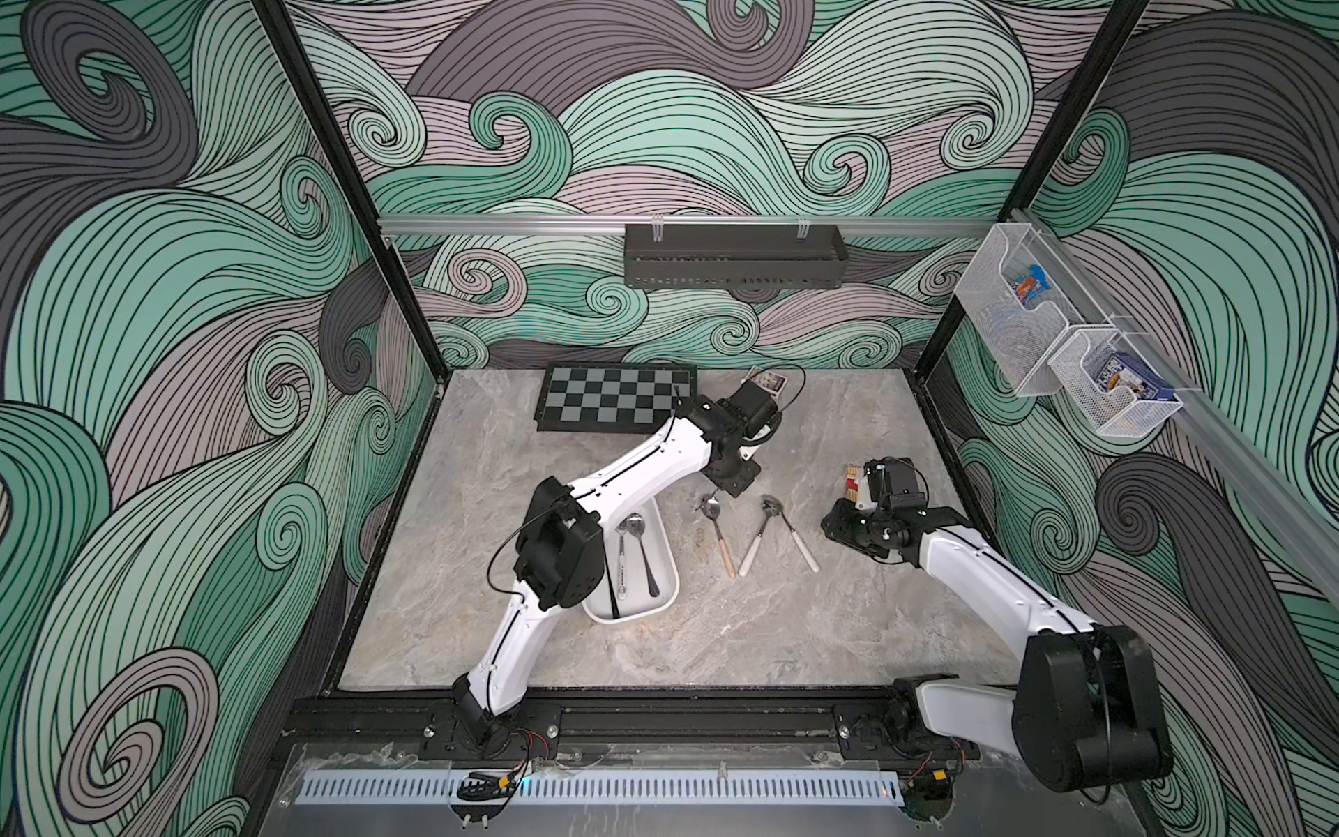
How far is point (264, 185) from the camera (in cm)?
72.8
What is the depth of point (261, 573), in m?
0.716
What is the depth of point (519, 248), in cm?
103.4
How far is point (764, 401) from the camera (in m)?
0.718
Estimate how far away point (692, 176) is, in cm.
92.3
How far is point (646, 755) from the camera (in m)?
0.736
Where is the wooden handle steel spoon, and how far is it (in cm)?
(710, 506), 97.3 cm
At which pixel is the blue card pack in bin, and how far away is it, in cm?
(1116, 368), 68.6 cm
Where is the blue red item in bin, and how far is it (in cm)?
(1029, 288), 84.8 cm
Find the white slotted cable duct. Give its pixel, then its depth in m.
(637, 787), 0.712 m
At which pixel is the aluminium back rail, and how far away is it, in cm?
(689, 221), 95.3 cm
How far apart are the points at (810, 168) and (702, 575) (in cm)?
75.6
